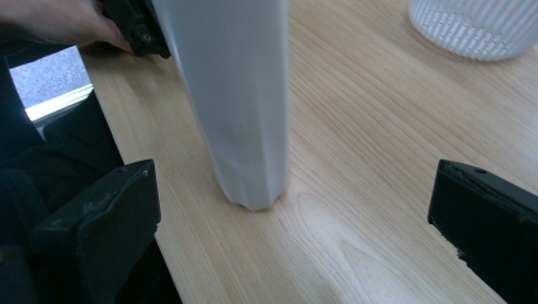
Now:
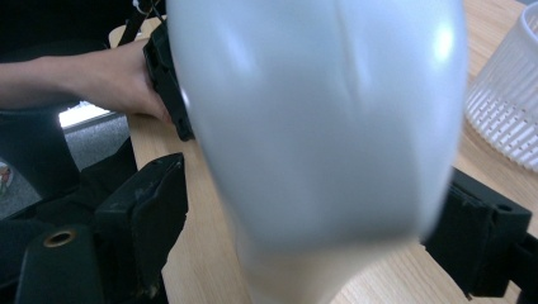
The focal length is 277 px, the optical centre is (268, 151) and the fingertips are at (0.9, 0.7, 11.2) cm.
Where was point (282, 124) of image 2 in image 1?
out of view
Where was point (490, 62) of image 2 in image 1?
out of view
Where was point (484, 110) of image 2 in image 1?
[427, 16]
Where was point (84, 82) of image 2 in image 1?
[25, 9]
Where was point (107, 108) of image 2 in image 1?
[57, 38]
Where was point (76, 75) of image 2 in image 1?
[16, 2]
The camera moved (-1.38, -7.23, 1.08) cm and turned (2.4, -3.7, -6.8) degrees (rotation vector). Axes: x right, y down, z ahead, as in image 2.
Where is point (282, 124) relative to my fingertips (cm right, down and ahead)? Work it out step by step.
In image 1: out of view, so can't triangulate
Estimated depth ≈ 9.0 cm
Right of the camera = (x - centre x) × depth / focal length = (282 - 268) × 9.0 / 277 = 0.5 cm
Down from the camera = (y - centre y) × depth / focal length = (124 - 151) × 9.0 / 277 = -0.9 cm
From the fingertips = (right, down, depth) - fingertips = (0.5, -0.9, 9.0) - (0.9, 0.7, 11.2) = (-0.4, -1.6, -2.2) cm
Between the fingers? no
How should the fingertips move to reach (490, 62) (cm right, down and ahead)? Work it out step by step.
In image 1: out of view, so can't triangulate
Estimated depth ≈ 25.4 cm
Right of the camera ≈ 20.6 cm
Down from the camera ≈ -8.3 cm
From the fingertips = (right, down, depth) - fingertips = (20.6, -8.3, 25.4) - (0.9, 0.7, 11.2) = (19.7, -9.0, 14.2) cm
Between the fingers? no
